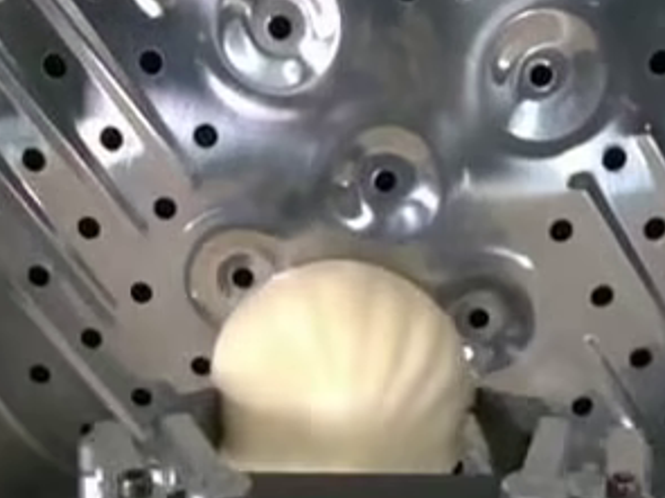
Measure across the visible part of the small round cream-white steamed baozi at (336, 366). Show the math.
Physical size: about 7.7 cm
Endpoints: (219, 366), (467, 366)
Size in the image = 467 - 219 = 248 px
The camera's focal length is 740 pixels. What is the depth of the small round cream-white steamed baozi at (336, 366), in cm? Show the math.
Depth = focal length * physical size / size in the image = 740 * 7.7 / 248 = 23.0 cm
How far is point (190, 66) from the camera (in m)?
0.205
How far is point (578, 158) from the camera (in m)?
0.209
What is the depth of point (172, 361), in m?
0.230
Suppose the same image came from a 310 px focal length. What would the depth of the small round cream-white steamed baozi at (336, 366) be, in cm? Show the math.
Depth = focal length * physical size / size in the image = 310 * 7.7 / 248 = 9.6 cm
